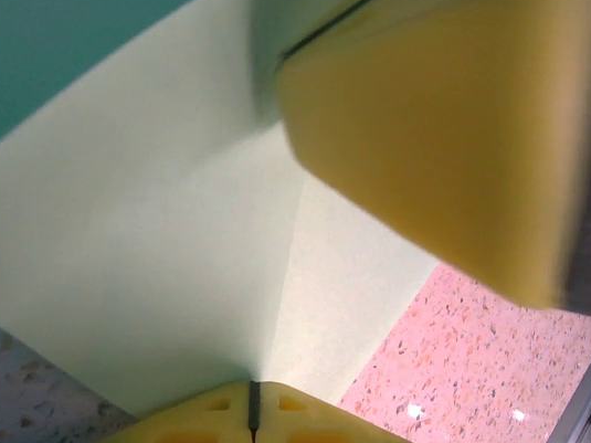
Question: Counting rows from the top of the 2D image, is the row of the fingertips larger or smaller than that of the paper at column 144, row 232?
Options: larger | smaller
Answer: larger

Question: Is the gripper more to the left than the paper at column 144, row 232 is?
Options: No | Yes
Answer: No

